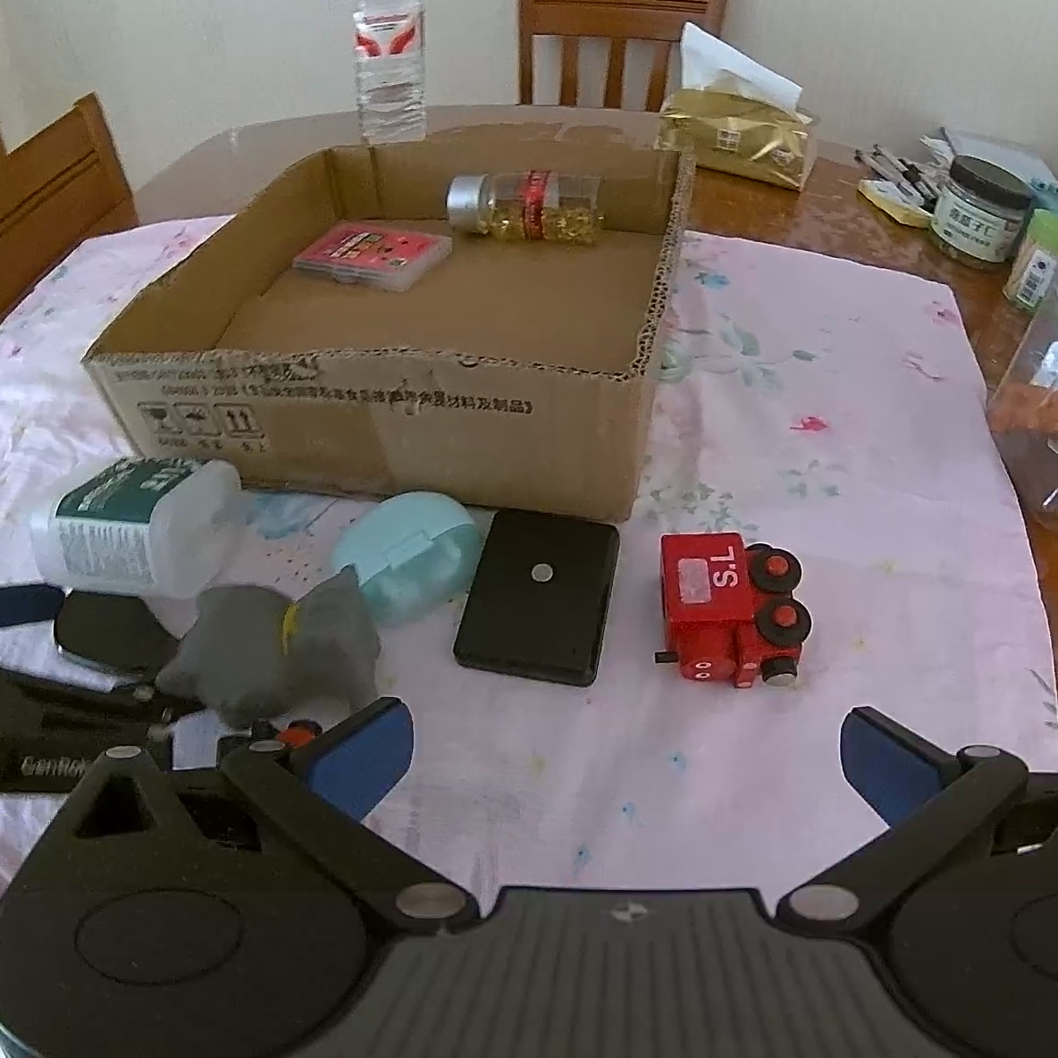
Operator: For my lab report, what is the width of the red toy truck?
A. 4 inches
B. 2 inches
Robot: B
Operator: Measure how far the shallow cardboard box at (499,382) and the red toy truck at (738,625) are from each other.
A. 2 inches
B. 1 inch
C. 4 inches
Robot: C
Operator: Given the shallow cardboard box at (499,382) and the black lid at (971,172), return the one farther from the camera.
A. the shallow cardboard box
B. the black lid
Robot: B
